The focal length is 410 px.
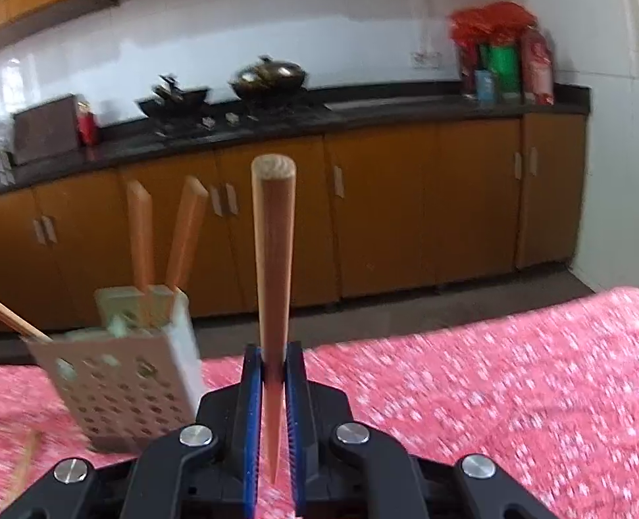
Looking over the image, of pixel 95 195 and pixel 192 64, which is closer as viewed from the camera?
pixel 95 195

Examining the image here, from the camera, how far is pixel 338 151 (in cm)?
139.7

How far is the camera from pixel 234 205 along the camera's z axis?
1.44 meters

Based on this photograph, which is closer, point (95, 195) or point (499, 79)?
point (95, 195)

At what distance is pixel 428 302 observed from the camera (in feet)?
5.49

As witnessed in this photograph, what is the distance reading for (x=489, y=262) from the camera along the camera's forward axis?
166.3 centimetres

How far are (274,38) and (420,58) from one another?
722 millimetres

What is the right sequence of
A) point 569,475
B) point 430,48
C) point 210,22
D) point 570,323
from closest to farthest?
point 569,475 → point 570,323 → point 210,22 → point 430,48

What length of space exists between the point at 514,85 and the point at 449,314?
1121 millimetres

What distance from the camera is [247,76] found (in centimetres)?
145.1

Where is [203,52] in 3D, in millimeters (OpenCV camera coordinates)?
(-528, -988, 1695)

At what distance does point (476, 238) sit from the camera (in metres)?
1.60

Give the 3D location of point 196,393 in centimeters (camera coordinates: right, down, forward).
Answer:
(-10.0, 11.2, 31.4)

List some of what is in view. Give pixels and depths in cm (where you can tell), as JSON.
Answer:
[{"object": "pale perforated utensil holder", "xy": [127, 373], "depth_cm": 28.1}, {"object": "wooden chopstick", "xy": [273, 261]}, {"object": "pink floral cloth", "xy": [538, 419], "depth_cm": 32.7}]

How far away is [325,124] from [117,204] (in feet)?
2.68

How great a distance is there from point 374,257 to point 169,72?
1.29 meters

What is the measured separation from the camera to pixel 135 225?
140.6 cm

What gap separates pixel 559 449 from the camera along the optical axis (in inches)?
11.35
